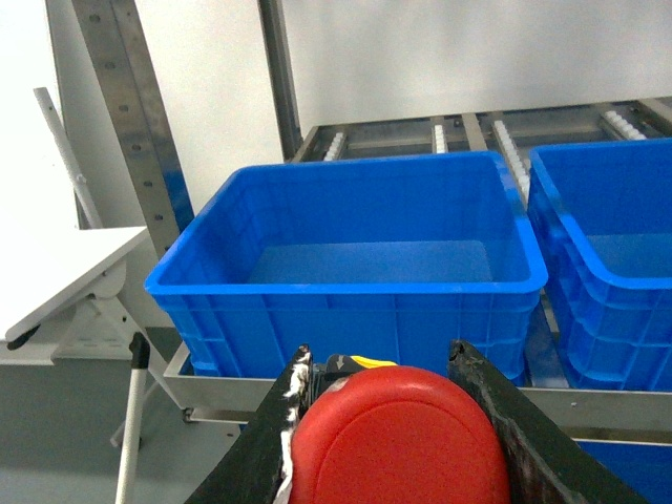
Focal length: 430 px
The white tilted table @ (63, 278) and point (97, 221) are 15 in apart.
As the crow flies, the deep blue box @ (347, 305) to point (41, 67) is 48 in.
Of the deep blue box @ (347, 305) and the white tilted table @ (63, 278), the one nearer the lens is the deep blue box.
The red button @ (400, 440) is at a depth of 3 in.
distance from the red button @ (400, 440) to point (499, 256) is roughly 21 in
